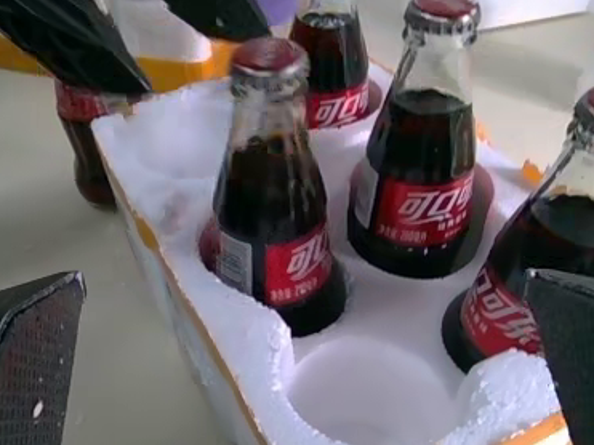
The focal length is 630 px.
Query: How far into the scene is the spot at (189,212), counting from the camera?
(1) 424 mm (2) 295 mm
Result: (2)
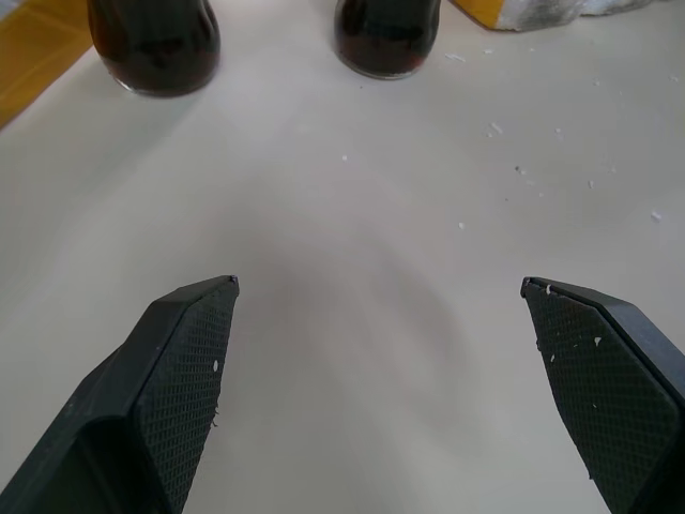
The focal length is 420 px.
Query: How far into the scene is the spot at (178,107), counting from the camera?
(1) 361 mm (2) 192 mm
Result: (2)
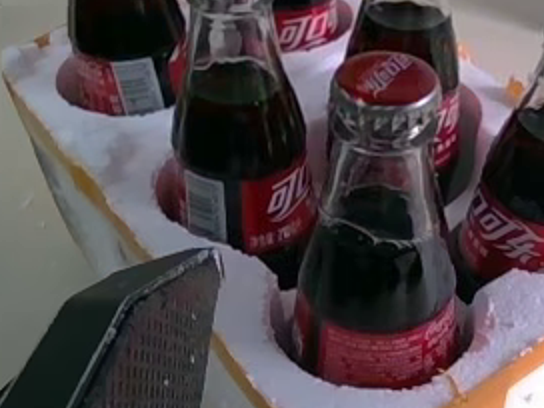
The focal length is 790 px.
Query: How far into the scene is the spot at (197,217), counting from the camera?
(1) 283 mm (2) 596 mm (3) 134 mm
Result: (1)
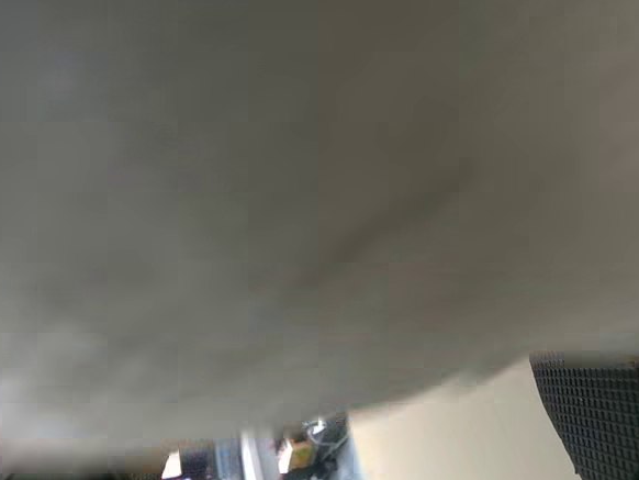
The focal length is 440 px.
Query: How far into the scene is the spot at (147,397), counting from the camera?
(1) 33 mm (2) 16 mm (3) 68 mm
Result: (3)
